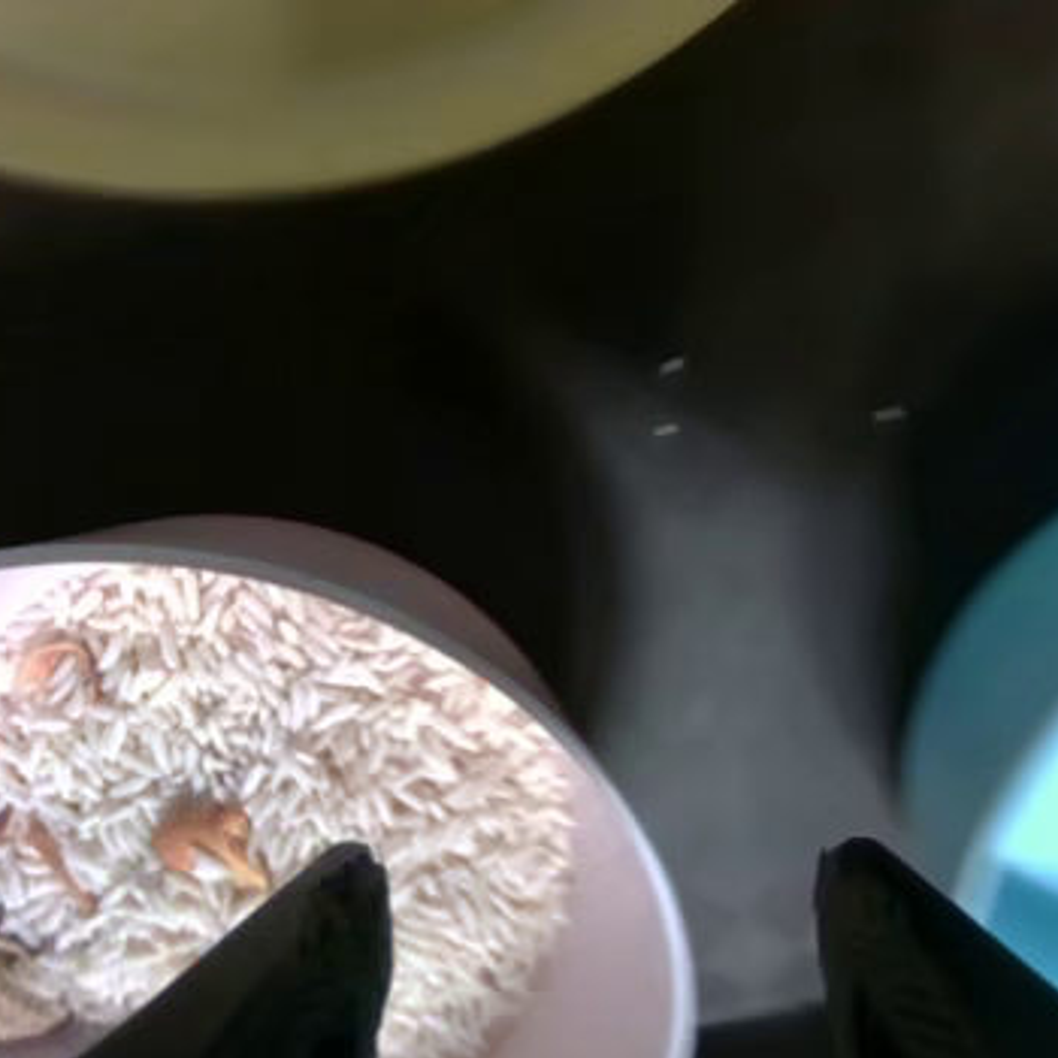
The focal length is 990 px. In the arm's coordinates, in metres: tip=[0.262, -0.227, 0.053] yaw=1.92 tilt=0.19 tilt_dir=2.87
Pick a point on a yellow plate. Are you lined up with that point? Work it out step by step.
Yellow plate: pixel (134, 95)
Going straight down, the gripper lands at: (548, 666)
Gap right in the image ≈ -0.047 m
Gap up in the image ≈ 0.076 m
Image right, in the arm's axes = (cos(yaw), sin(yaw)) = (cos(1.92), sin(1.92)) = (-0.342, 0.940)
Image up, in the arm's axes = (-sin(yaw), cos(yaw)) = (-0.940, -0.342)
Move = gap right × image right + gap up × image up = -0.047 × (-0.342, 0.940) + 0.076 × (-0.940, -0.342) = (-0.055, -0.070) m
New position = tip + move = (0.262, -0.227) + (-0.055, -0.070) = (0.207, -0.297) m
Length of the move = √((-0.055)² + (-0.070)²) = 0.089 m
Lined up (within 0.02 m)? 0.089 ≥ 0.02, so no
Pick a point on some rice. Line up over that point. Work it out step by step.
Rice: pixel (255, 699)
Going straight down, the gripper lands at: (548, 666)
Gap right in the image ≈ -0.041 m
Gap up in the image ≈ -0.001 m
Image right, in the arm's axes = (cos(yaw), sin(yaw)) = (cos(1.92), sin(1.92)) = (-0.342, 0.940)
Image up, in the arm's axes = (-sin(yaw), cos(yaw)) = (-0.940, -0.342)
Move = gap right × image right + gap up × image up = -0.041 × (-0.342, 0.940) + (-0.001) × (-0.940, -0.342) = (0.015, -0.038) m
New position = tip + move = (0.262, -0.227) + (0.015, -0.038) = (0.277, -0.265) m
Length of the move = √(0.015² + (-0.038)²) = 0.041 m
Lined up already (within 0.02 m)? 0.041 ≥ 0.02, so no
